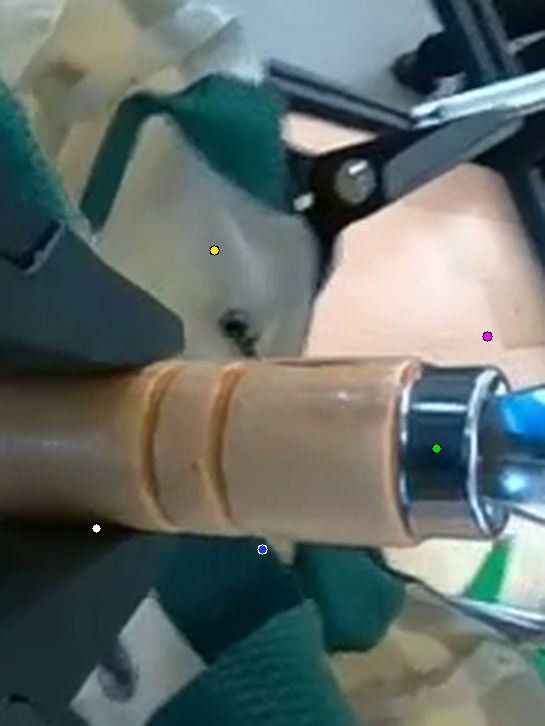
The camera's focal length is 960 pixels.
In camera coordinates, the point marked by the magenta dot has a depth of 57 centimetres.
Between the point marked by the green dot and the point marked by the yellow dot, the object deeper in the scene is the point marked by the yellow dot.
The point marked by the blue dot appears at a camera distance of 13 centimetres.
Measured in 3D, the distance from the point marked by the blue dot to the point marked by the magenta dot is 46 centimetres.
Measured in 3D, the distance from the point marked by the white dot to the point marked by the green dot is 3 centimetres.
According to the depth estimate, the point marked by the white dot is 9 centimetres from the camera.
